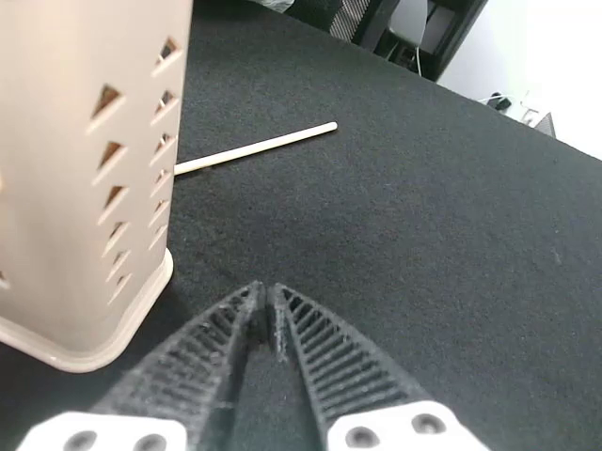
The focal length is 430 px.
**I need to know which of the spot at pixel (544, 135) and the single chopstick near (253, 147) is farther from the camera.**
Farther: the spot at pixel (544, 135)

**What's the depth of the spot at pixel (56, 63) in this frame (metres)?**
Close to 0.076 m.

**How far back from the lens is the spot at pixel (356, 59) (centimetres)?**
Depth: 39.1 cm.

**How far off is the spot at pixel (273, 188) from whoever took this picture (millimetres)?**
It's about 263 mm away.

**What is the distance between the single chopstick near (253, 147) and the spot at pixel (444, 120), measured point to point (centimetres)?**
Somewhere around 18.3 cm.

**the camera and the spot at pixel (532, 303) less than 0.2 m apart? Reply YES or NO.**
NO

